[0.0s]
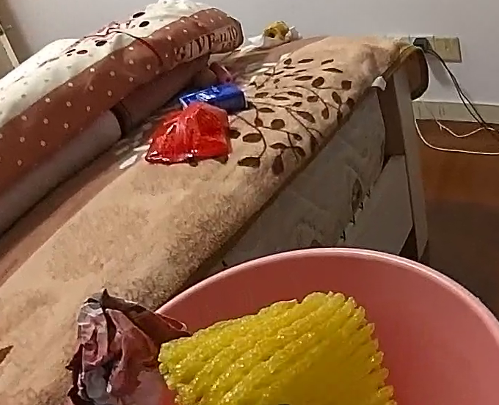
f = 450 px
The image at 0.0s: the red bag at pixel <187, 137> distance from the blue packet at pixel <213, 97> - 9.6 cm
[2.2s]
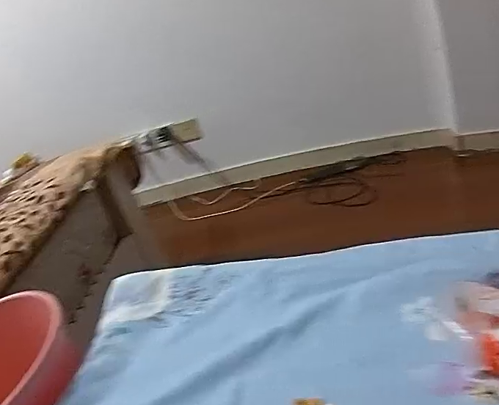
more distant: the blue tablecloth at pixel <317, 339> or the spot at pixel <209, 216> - the spot at pixel <209, 216>
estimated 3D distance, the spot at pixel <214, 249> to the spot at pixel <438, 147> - 97.4 cm
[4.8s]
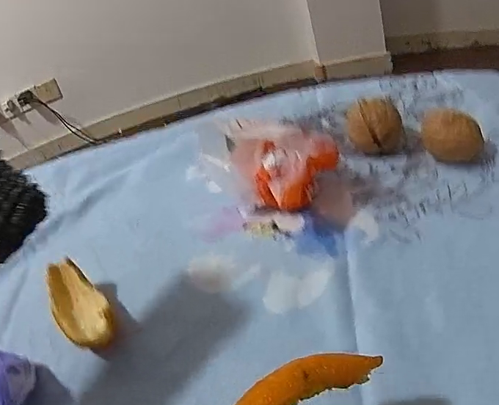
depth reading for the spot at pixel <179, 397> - 16.4 cm
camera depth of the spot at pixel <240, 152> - 24.8 cm
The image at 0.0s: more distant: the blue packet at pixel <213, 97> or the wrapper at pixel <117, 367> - the blue packet
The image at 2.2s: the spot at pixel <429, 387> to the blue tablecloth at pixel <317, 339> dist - 8.8 cm
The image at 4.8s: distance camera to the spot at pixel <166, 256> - 24.0 cm
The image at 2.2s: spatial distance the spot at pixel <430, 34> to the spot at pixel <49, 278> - 147.3 cm
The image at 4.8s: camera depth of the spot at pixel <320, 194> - 24.9 cm
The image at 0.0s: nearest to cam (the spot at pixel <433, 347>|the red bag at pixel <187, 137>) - the spot at pixel <433, 347>
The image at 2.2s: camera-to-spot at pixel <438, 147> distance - 169.3 cm
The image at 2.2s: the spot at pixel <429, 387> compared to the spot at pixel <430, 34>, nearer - the spot at pixel <429, 387>
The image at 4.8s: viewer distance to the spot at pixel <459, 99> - 28.8 cm
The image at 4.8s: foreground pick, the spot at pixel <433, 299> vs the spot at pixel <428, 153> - the spot at pixel <433, 299>
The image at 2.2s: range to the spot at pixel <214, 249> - 148.7 cm
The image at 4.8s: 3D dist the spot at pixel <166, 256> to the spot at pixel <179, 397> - 9.1 cm
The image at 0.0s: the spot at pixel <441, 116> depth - 152.9 cm
